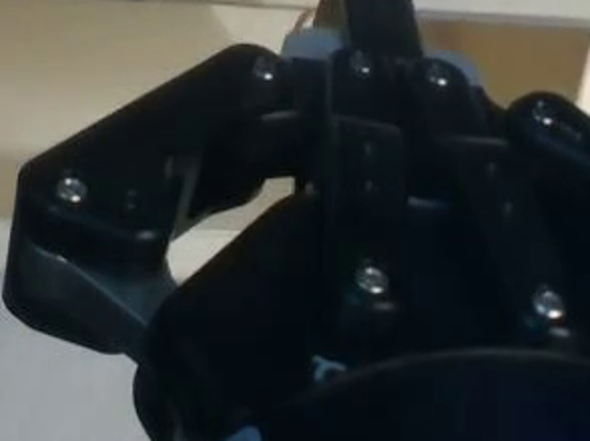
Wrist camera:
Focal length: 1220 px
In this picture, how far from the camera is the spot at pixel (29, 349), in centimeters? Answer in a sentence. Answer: Seen from the camera, the spot at pixel (29, 349) lies at a depth of 58.7 cm.
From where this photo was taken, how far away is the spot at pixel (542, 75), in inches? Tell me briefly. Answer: The depth of the spot at pixel (542, 75) is 18.8 in.
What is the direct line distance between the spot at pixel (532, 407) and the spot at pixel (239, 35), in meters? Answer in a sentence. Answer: Measured point to point, the spot at pixel (532, 407) and the spot at pixel (239, 35) are 0.458 m apart.
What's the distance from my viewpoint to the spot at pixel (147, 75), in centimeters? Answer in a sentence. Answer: The camera is separated from the spot at pixel (147, 75) by 56.7 cm.
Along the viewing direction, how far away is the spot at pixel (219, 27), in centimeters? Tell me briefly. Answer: The depth of the spot at pixel (219, 27) is 56.9 cm.
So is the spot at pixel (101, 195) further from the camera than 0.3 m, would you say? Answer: no
